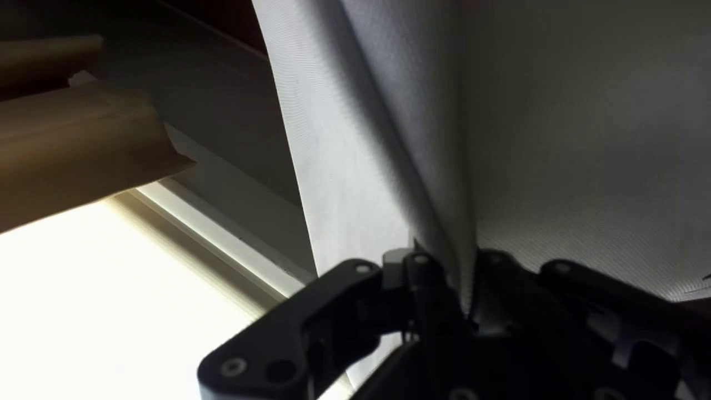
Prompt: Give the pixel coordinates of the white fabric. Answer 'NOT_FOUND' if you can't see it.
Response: (583, 167)

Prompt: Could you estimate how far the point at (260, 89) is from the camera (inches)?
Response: roughly 48.8 inches

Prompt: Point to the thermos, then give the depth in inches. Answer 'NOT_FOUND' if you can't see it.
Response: NOT_FOUND

